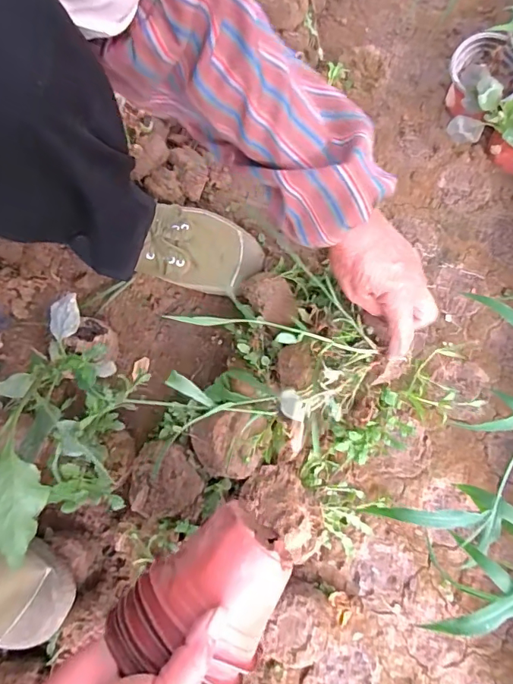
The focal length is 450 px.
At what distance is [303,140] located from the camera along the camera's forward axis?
0.313m

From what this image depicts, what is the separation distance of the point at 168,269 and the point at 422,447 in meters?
0.346

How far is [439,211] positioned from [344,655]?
50.6 centimetres

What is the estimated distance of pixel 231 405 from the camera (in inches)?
16.99

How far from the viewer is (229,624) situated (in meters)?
0.322

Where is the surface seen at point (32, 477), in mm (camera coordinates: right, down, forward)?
(-152, 89, 327)

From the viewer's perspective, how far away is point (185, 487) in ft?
1.498

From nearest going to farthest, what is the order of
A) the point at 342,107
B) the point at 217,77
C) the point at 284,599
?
1. the point at 217,77
2. the point at 342,107
3. the point at 284,599

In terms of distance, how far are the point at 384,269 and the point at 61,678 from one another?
339mm

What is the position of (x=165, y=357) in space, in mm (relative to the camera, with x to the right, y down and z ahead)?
(-107, 14, 547)

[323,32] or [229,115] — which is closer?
[229,115]

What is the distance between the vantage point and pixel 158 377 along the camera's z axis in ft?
1.779

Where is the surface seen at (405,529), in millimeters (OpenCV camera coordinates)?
(161, 195, 495)

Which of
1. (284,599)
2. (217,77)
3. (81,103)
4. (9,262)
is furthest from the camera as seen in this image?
(9,262)

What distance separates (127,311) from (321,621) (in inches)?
15.21

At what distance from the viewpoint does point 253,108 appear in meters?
0.292

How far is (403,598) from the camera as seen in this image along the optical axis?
1.598 feet

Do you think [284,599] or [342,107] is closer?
[342,107]

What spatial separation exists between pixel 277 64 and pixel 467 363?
387mm

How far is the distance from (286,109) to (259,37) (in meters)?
0.048

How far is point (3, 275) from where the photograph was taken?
0.563 metres

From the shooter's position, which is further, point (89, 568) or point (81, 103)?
point (89, 568)

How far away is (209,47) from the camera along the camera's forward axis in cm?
26.6
